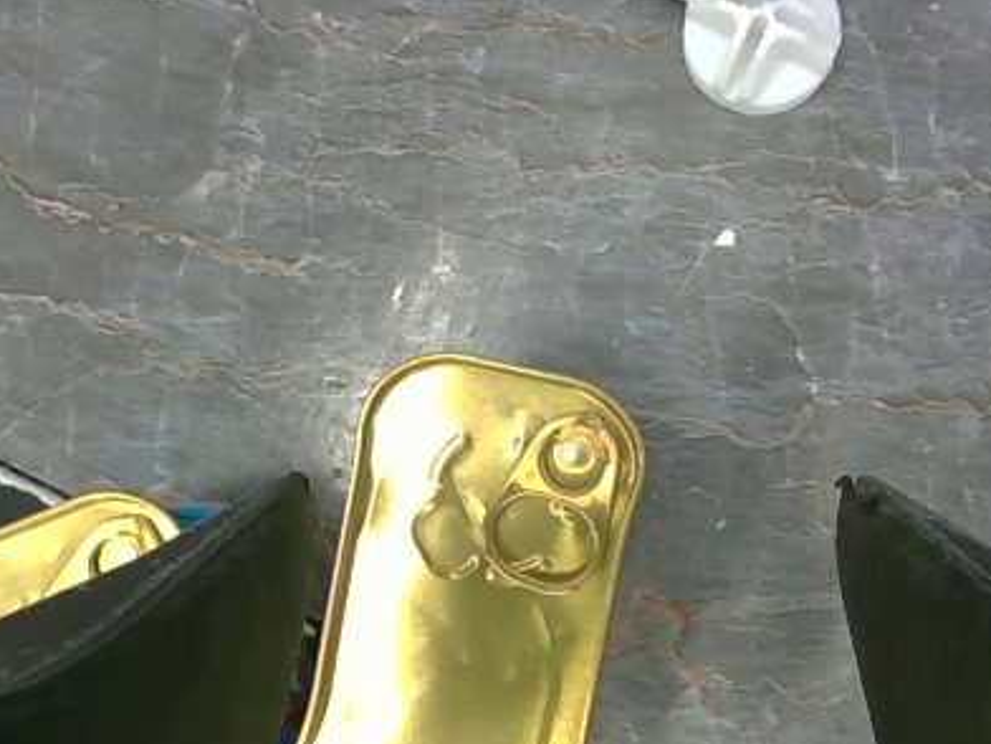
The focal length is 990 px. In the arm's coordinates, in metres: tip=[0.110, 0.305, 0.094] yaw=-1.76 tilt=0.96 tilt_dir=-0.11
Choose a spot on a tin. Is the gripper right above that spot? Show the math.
Tin: at (496, 474)
Where the gripper would land: (594, 503)
Error right in the picture ≈ -0.018 m
Error up in the picture ≈ 0.006 m
Picture right, in the arm's axes = (cos(yaw), sin(yaw)) = (cos(-1.76), sin(-1.76)) = (-0.188, -0.982)
Picture up, in the arm's axes = (-sin(yaw), cos(yaw)) = (0.982, -0.188)
Move = error right × picture right + error up × picture up = -0.018 × (-0.188, -0.982) + 0.006 × (0.982, -0.188) = (0.009, 0.017) m
Goal = tip + move = (0.110, 0.305) + (0.009, 0.017) = (0.119, 0.322) m
Distance to move = √(0.009² + 0.017²) = 0.019 m
Lined up (within 0.02 m)? 0.019 < 0.02, so yes
